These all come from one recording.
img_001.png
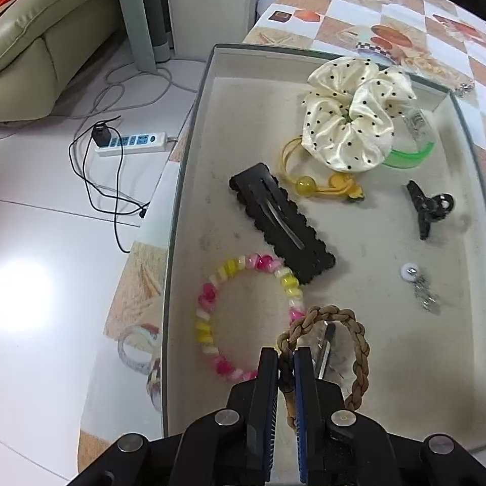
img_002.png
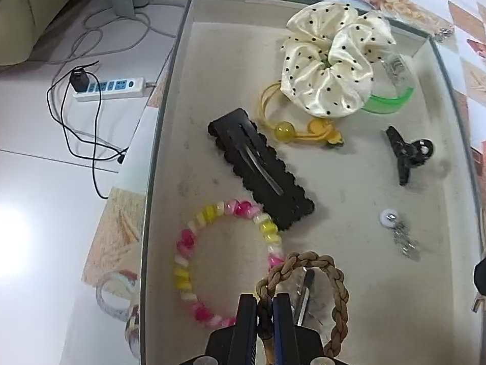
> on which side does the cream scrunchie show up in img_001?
right
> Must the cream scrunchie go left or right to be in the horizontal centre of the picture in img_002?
left
